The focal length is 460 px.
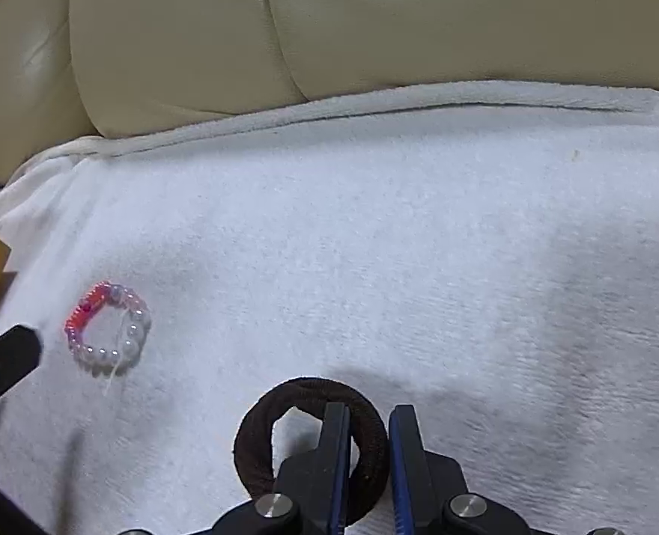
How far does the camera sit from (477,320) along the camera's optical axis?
150 millimetres

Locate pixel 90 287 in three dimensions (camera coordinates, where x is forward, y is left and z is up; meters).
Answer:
(0.231, 0.133, -0.009)

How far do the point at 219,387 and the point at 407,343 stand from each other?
0.07 meters

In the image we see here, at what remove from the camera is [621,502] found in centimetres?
9.9

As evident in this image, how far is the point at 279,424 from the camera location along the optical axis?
14.9 cm

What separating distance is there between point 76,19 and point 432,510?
448mm

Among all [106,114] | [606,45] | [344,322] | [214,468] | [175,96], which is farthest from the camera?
[106,114]

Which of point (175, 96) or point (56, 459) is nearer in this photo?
point (56, 459)

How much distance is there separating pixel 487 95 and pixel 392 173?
7.1 centimetres

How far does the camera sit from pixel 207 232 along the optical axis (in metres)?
0.22

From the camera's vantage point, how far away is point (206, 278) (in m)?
0.20

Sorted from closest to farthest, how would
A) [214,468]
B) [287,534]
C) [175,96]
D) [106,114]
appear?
[287,534]
[214,468]
[175,96]
[106,114]

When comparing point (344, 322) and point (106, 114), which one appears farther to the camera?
point (106, 114)

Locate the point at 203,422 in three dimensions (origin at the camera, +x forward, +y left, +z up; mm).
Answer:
(157, 47, -56)

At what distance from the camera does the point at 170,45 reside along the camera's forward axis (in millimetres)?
273

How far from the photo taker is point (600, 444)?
0.11m

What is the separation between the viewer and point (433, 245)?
175mm

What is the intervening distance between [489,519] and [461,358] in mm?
76

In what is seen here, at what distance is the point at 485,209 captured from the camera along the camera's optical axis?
17.8 centimetres

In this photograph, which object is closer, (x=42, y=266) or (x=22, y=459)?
(x=22, y=459)

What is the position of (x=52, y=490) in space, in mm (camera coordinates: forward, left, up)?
(158, 124, -94)

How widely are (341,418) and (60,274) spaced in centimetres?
22.4

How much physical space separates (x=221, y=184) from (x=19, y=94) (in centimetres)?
32.3
